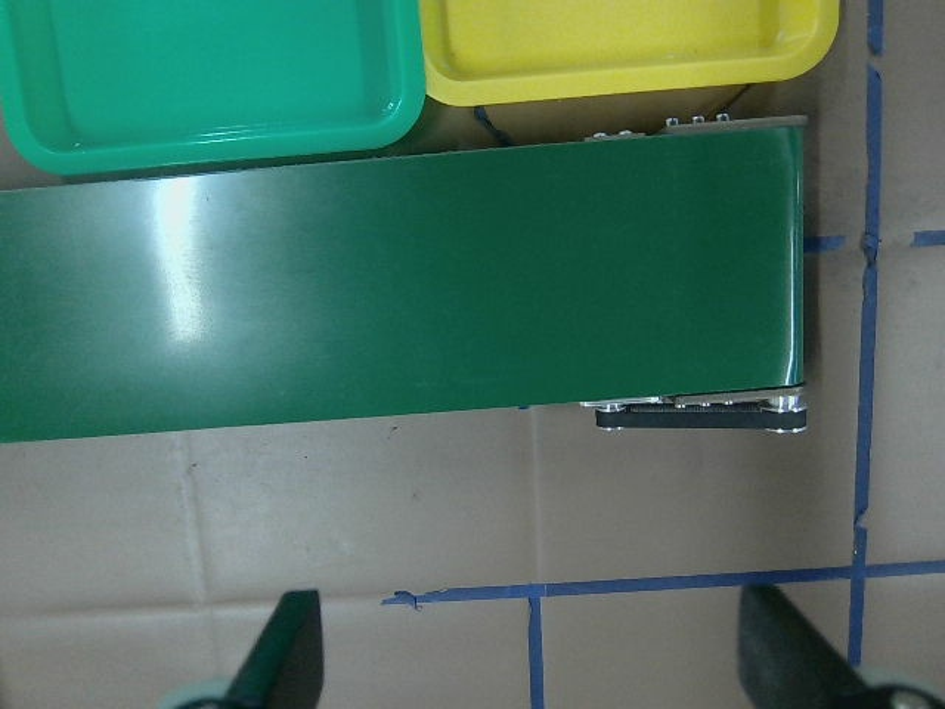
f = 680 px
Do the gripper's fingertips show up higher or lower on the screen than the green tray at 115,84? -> lower
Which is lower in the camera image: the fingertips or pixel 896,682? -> pixel 896,682
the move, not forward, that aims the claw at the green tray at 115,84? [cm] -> 24.8 to the left, 20.7 up
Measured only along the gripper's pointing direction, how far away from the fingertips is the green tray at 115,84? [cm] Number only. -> 30.5
